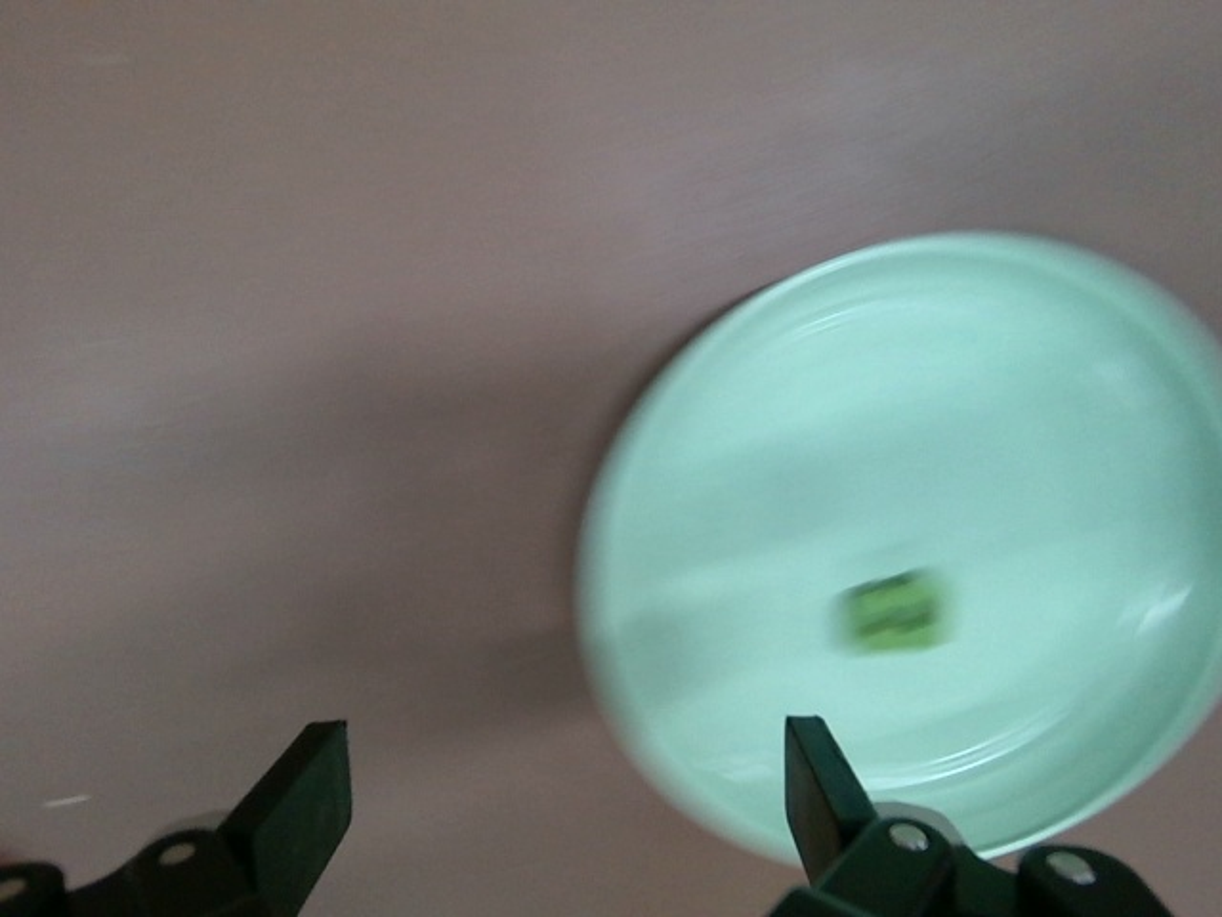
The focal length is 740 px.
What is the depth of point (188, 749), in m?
0.254
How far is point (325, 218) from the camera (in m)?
0.217
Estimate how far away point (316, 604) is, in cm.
24.3
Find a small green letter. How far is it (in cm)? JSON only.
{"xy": [896, 606], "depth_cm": 23.9}
